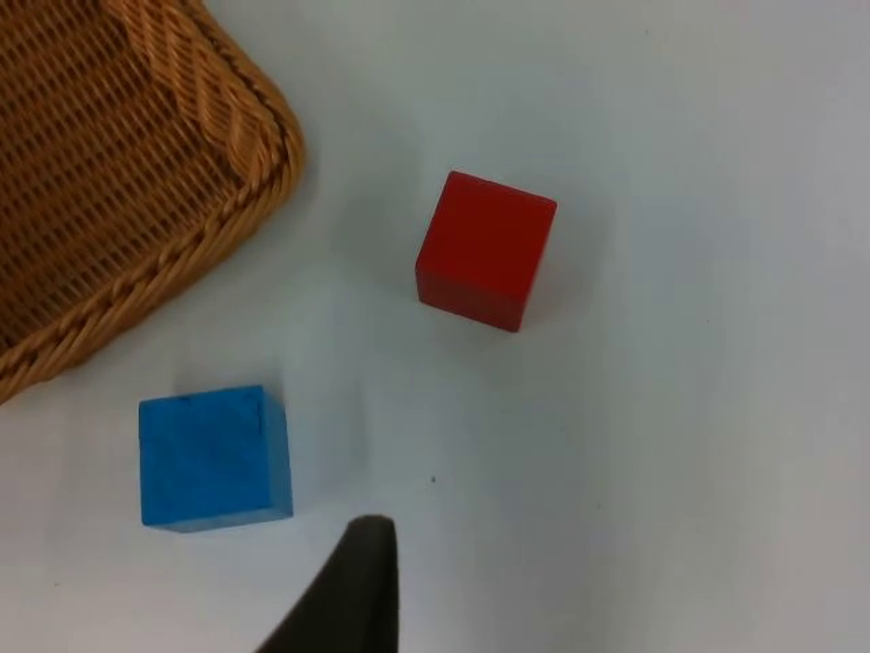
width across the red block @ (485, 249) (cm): 4.9
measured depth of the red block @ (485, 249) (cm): 35.2
